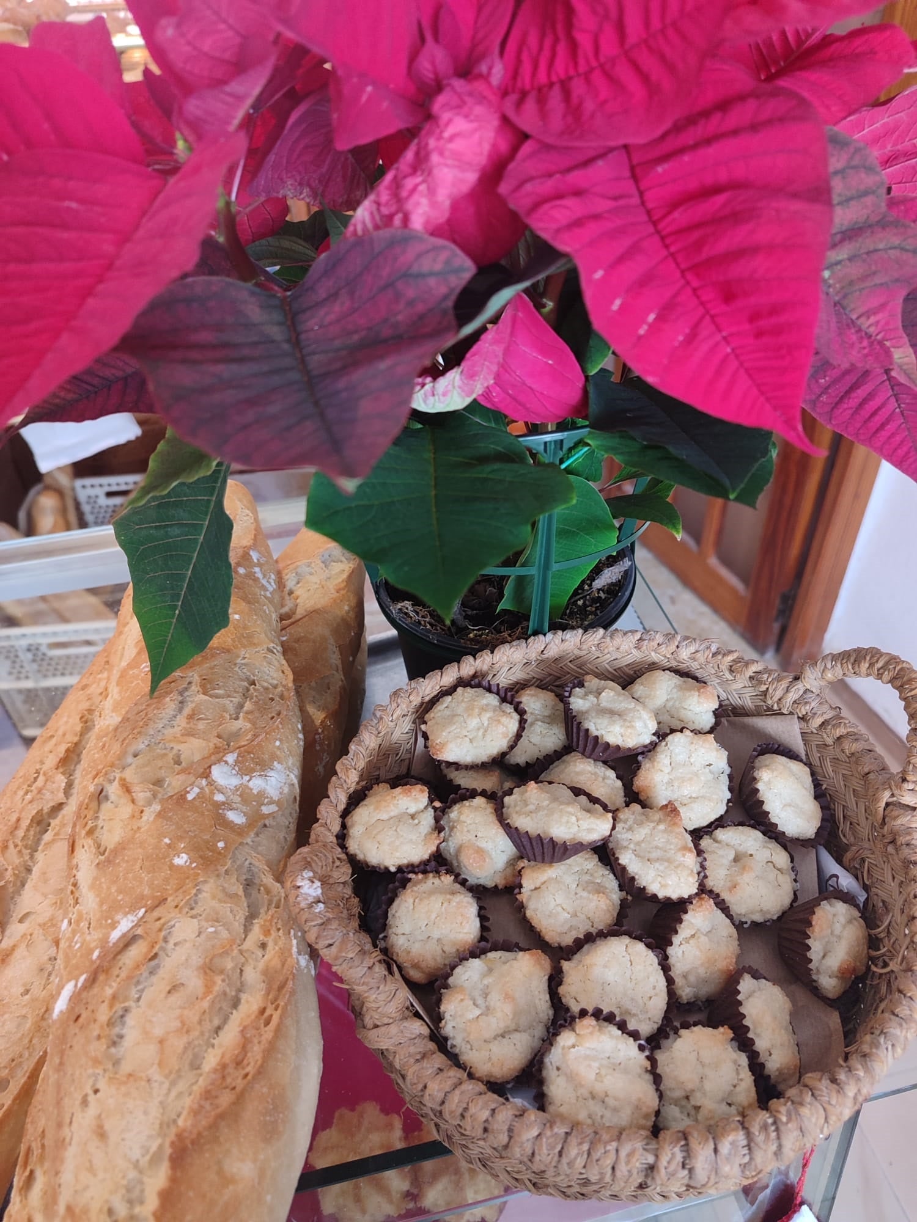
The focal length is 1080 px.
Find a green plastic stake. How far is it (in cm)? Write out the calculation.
Position in the image: (543, 573)
Endpoints: (535, 634), (549, 513)
Size in pixels = √((549 − 535)² + (634 − 513)²) = 122 px
Actual size ≈ 6.0 cm
Distance = focal length × actual size ÷ size in pixels = 1080 × 6.0 ÷ 122 = 53.1 cm
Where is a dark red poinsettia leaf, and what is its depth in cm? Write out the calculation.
Position in the image: (698, 249)
Endpoints: (632, 146), (808, 447)
Size in pixels = √((808 − 632)² + (447 − 146)²) = 349 px
Actual size ≈ 10.6 cm
Distance = focal length × actual size ÷ size in pixels = 1080 × 10.6 ÷ 349 = 32.8 cm
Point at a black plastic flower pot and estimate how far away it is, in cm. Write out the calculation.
Position in the image: (451, 650)
Endpoints: (400, 640), (632, 596)
Size in pixels = √((632 − 400)² + (640 − 596)²) = 236 px
Actual size ≈ 13.3 cm
Distance = focal length × actual size ÷ size in pixels = 1080 × 13.3 ÷ 236 = 60.9 cm
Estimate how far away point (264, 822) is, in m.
0.55
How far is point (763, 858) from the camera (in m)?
0.55
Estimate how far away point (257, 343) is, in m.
0.35
